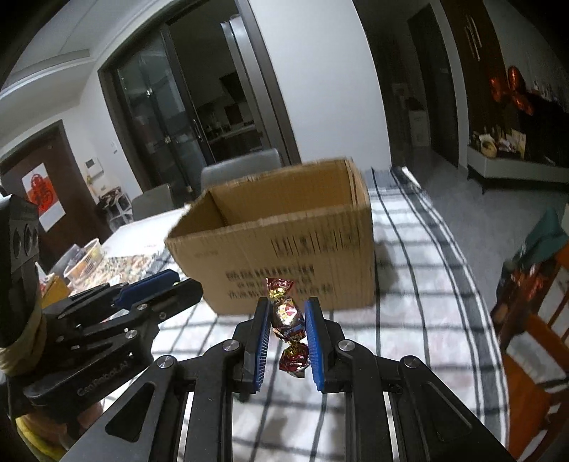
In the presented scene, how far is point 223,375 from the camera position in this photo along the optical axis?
6.2 cm

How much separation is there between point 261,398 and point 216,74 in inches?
158.97

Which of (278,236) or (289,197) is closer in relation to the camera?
(278,236)

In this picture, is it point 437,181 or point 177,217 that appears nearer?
point 177,217

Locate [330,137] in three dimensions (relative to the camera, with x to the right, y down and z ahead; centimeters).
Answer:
(26.8, -67.2, 124.1)

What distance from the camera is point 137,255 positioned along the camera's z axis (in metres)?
0.615

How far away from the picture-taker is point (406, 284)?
27.0 centimetres

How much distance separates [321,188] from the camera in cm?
31.8

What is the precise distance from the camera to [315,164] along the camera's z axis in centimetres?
29.7

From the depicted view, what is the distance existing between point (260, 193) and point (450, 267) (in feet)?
1.037

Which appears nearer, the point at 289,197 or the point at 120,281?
the point at 289,197

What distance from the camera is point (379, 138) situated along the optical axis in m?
1.170

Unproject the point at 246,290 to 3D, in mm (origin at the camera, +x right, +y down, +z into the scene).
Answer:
(-51, 56, 264)

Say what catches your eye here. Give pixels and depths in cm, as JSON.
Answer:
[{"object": "candy wrapper", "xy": [288, 318], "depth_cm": 11.4}]

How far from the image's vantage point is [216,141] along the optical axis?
324.6cm

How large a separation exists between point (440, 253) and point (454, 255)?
24mm

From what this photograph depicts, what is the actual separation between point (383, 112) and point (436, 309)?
50.02 inches

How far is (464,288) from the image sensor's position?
0.741 feet
